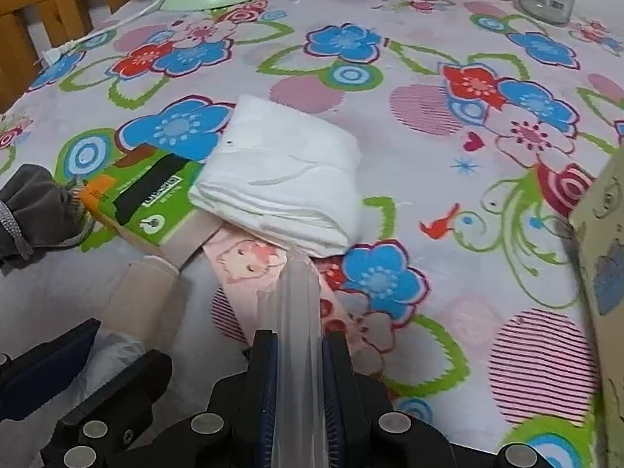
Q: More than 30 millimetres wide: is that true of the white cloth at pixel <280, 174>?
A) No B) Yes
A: B
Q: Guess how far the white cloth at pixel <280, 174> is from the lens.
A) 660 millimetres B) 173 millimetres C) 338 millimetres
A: B
